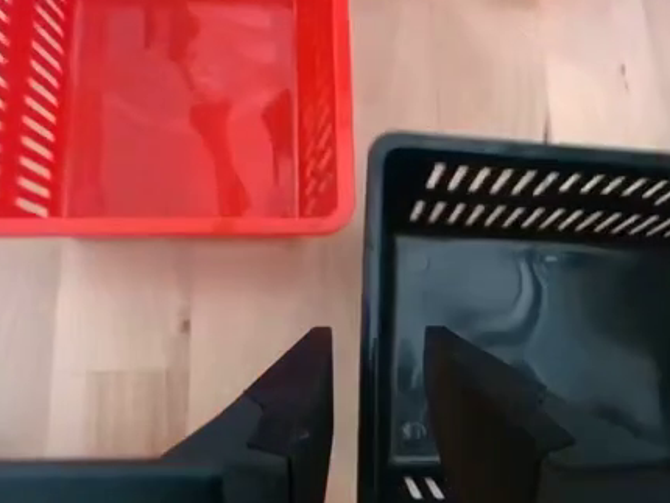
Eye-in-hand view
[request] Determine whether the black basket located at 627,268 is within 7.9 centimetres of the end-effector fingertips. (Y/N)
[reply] N.
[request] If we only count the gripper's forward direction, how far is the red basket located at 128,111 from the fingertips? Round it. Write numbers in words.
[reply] Eleven centimetres.
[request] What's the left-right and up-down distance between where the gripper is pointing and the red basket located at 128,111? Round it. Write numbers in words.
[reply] Left: nine centimetres, up: five centimetres.
